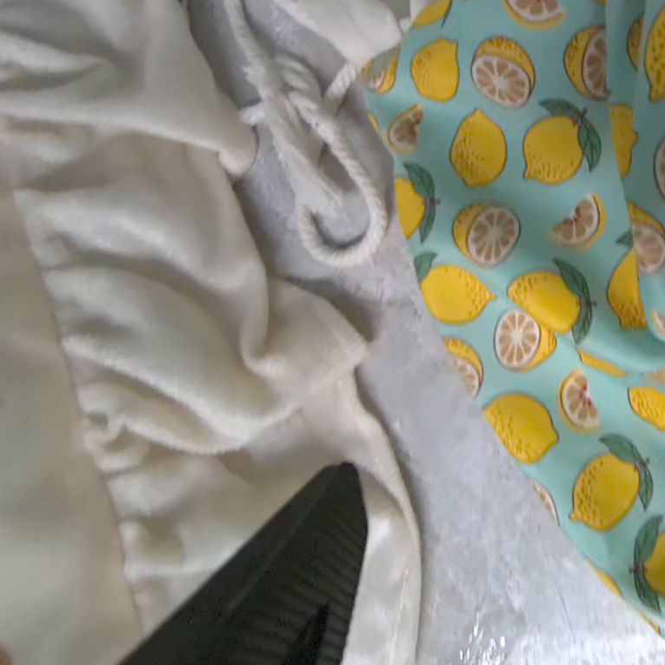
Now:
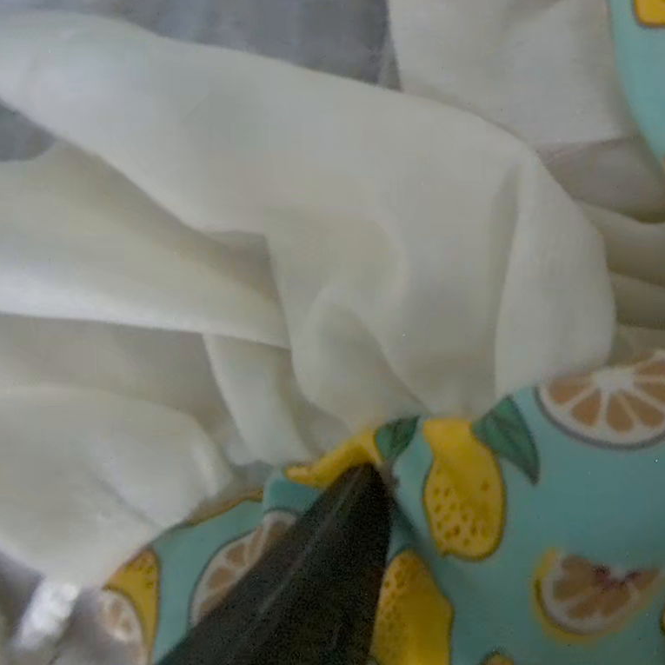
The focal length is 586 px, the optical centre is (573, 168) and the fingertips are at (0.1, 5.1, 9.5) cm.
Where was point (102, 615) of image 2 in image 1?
[354, 94]
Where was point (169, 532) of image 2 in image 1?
[379, 54]
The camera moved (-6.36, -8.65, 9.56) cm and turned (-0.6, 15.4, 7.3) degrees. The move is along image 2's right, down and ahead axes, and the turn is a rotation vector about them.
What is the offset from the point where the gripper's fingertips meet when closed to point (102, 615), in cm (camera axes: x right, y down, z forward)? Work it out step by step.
Same point in image 1: (354, 94)
Lens distortion: small
With the camera's turn undone = (354, 94) rotated by (0.6, -15.4, -7.3) degrees = (139, 120)
Shift in y = 120 − 615 = -495 px
Pixels from centre = 120 − 168 = -48 px
Depth = (focal length × move down − pixels from centre × move ahead) ÷ shift = (586 × (-8.65) − (-48) × 9.56) ÷ (-495) = (-5068.9 − (-458.88)) ÷ (-495) = -4610.02 ÷ (-495) = 9.3 cm
Right of the camera ≈ -7.5 cm
Down from the camera ≈ 6.7 cm
From the fingertips = (right, down, depth) − fingertips = (-7.5, 6.7, 9.3) − (0.1, 5.1, 9.5) = (-7.6, 1.6, -0.2) cm
If I closed now, would that point be between the fingertips? no
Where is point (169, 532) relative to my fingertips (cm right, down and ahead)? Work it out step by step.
Same point in image 1: (379, 54)
Lens distortion: small, but non-square pixels can throw off triangulation
Depth ≈ 9.9 cm
Right of the camera ≈ -6.8 cm
Down from the camera ≈ 5.7 cm
From the fingertips = (right, down, depth) − fingertips = (-6.8, 5.7, 9.9) − (0.1, 5.1, 9.5) = (-6.9, 0.6, 0.4) cm
If I closed now, would that point be between the fingertips? no
